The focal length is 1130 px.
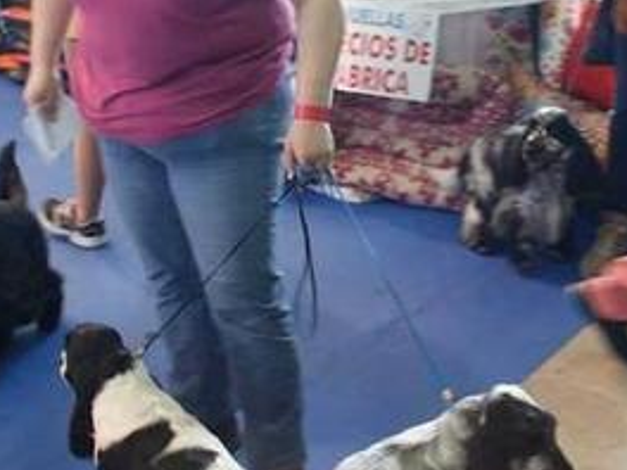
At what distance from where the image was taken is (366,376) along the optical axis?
121 inches

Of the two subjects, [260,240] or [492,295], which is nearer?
[260,240]

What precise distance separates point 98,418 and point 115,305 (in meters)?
1.39

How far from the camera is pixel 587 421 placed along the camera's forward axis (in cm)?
284

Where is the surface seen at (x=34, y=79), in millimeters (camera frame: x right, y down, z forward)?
(-596, -337, 2472)

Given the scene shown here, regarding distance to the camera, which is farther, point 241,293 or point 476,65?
point 476,65

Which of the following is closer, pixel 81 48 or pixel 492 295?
pixel 81 48

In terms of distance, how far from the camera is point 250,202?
7.02ft

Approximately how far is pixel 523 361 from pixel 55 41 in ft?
5.10

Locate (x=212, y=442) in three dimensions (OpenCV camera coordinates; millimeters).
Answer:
(-183, 383, 2119)

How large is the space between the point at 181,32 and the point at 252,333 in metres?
0.62

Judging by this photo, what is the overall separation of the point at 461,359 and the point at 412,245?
77 centimetres

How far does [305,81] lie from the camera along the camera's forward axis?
6.74 feet

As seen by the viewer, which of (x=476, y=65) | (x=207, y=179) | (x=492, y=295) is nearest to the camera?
(x=207, y=179)

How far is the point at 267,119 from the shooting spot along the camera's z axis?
213cm

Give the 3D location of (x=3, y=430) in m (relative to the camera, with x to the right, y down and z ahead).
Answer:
(-0.78, 0.49, 2.93)

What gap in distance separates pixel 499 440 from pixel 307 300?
160cm

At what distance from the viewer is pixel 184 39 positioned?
1.99 metres

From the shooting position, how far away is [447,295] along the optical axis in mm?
3527

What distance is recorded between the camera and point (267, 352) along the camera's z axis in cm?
227

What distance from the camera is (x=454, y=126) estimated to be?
4194 mm

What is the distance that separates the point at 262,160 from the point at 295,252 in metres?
1.73

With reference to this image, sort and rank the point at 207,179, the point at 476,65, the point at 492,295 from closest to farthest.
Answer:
the point at 207,179 → the point at 492,295 → the point at 476,65
